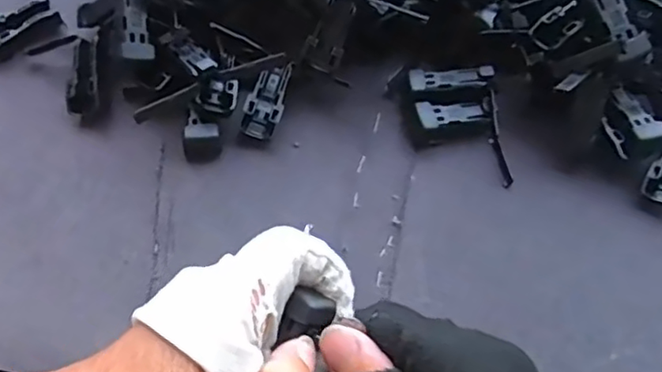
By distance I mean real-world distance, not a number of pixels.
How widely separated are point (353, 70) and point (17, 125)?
196 mm

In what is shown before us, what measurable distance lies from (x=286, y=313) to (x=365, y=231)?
0.338 ft

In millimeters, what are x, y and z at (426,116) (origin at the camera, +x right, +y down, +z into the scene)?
(51, -37, 343)

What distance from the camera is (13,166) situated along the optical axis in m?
0.324

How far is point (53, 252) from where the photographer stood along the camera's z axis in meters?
0.303

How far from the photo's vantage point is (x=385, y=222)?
327mm

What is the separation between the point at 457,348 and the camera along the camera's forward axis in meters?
0.213

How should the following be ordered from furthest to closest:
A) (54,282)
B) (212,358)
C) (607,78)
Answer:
(607,78) > (54,282) > (212,358)

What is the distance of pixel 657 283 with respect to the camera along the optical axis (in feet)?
1.067

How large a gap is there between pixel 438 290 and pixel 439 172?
0.221ft

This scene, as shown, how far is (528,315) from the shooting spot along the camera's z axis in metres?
0.309

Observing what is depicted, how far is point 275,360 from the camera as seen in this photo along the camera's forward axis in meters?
0.209

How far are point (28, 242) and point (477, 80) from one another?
25.4 centimetres

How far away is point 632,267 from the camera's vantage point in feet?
1.076

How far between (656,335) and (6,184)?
0.338m

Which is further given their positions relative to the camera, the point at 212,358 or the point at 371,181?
the point at 371,181

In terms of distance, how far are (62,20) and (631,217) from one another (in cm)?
34.2

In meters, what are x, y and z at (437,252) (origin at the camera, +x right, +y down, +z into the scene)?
(0.054, 0.035, 0.322)

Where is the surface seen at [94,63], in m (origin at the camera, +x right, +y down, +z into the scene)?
(-0.131, -0.067, 0.337)

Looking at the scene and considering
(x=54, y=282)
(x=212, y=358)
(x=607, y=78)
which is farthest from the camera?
(x=607, y=78)

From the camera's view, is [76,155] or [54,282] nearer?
[54,282]

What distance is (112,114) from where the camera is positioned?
0.346m

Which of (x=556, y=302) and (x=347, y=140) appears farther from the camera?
(x=347, y=140)
